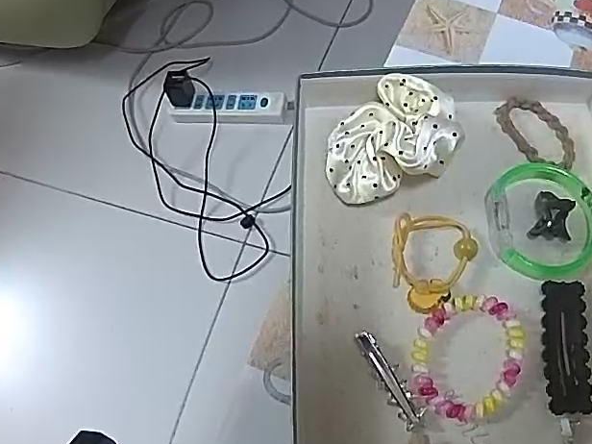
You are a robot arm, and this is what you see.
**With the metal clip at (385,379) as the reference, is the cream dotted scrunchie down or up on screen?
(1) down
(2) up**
2

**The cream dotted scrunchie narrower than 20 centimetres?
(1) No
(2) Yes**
2

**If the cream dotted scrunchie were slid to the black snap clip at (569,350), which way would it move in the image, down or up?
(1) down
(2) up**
1

